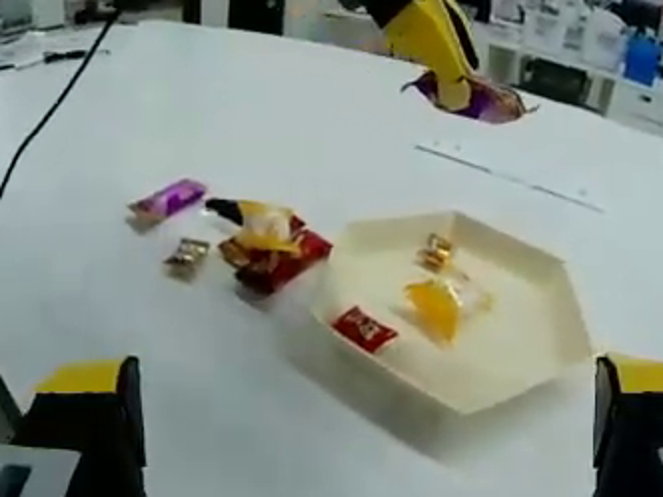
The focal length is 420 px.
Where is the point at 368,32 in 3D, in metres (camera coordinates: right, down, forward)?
(0.256, -1.584, 2.819)

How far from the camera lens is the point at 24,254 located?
322mm

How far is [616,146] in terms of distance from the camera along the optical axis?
723 millimetres

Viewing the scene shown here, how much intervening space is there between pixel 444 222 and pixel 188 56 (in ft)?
3.061

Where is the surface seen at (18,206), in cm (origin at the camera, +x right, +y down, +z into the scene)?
(-35.2, -2.8, 37.8)

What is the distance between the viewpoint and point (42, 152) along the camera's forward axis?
0.487 m

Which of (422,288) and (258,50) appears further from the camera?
(258,50)

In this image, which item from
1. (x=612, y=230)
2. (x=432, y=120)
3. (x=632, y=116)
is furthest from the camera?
(x=632, y=116)

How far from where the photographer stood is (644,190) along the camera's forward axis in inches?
21.75

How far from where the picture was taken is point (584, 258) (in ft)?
1.288

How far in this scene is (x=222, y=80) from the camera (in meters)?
0.830

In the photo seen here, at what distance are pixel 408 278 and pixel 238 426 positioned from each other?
0.612ft

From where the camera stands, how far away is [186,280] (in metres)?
0.332

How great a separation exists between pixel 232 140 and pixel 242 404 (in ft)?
1.360

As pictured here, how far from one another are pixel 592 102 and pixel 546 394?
319.2cm

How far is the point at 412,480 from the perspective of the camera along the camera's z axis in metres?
0.210

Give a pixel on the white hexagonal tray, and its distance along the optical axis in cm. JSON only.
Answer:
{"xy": [518, 378], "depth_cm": 26.3}

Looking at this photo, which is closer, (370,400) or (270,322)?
(370,400)
